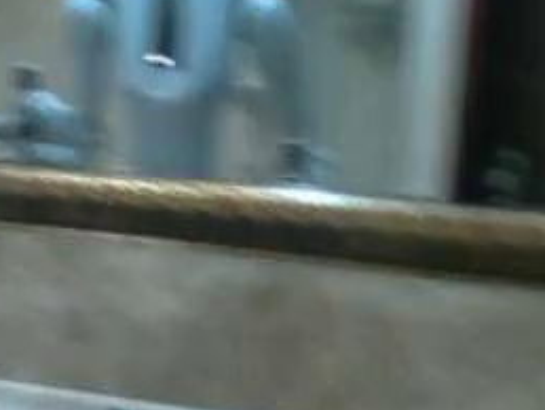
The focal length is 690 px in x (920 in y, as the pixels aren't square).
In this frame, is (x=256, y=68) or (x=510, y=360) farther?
(x=256, y=68)

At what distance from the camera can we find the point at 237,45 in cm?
157.2

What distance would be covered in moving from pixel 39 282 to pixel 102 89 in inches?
40.97

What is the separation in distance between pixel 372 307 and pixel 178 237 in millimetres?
196

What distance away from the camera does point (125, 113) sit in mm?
1484

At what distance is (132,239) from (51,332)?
114 mm

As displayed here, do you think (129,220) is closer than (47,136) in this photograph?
Yes

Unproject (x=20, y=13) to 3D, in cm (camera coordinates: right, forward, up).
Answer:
(-107.8, 286.4, 61.6)

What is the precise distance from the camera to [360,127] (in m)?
3.086

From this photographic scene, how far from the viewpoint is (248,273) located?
0.689 m

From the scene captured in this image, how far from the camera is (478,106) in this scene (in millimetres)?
1809

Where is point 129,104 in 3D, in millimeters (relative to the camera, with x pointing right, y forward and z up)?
(-310, 1479, 162)

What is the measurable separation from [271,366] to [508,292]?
0.736ft

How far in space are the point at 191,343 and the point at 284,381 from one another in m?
0.097

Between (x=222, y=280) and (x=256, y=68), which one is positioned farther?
(x=256, y=68)

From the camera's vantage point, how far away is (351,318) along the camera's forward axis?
0.688 meters

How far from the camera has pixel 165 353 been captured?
68.9 centimetres

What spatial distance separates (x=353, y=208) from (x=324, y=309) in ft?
0.258

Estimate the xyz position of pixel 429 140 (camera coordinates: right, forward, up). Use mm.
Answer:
(449, 2165, 135)

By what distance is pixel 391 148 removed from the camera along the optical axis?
282.1 cm

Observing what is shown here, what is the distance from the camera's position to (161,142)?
1.490 m
